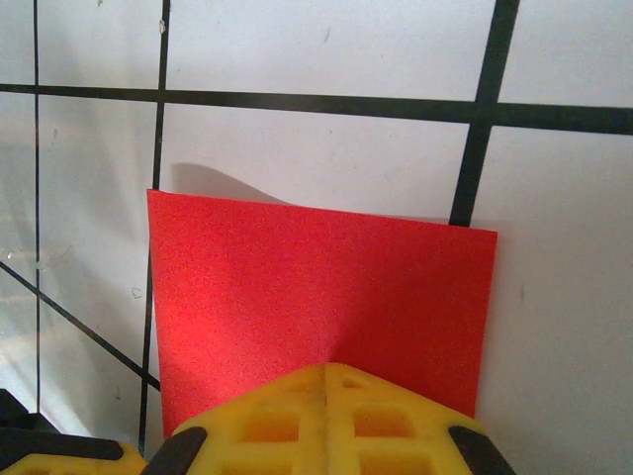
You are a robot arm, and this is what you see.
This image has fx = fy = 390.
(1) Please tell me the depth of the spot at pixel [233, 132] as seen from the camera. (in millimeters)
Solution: about 107 mm
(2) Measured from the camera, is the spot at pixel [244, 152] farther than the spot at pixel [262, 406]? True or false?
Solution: true
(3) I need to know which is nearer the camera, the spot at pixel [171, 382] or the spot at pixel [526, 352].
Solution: the spot at pixel [526, 352]
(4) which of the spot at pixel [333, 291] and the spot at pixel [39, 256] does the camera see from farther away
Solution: the spot at pixel [39, 256]
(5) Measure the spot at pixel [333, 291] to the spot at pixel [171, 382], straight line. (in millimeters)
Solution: about 75 mm
